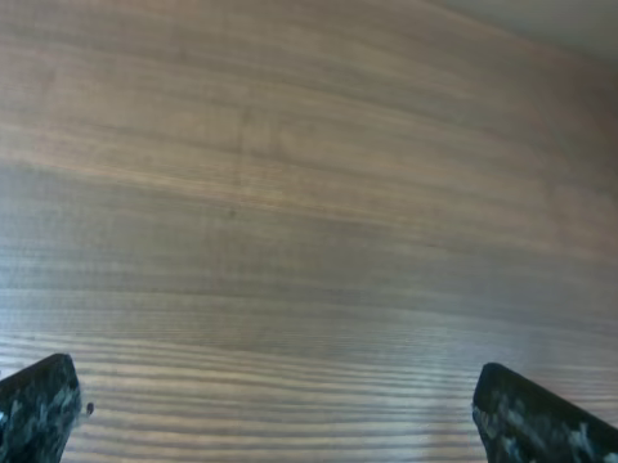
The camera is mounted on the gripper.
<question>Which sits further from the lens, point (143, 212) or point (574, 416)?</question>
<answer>Point (143, 212)</answer>
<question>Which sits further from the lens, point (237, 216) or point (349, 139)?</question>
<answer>Point (349, 139)</answer>
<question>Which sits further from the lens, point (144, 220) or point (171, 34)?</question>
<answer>Point (171, 34)</answer>
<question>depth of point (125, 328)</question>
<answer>About 0.269 meters</answer>
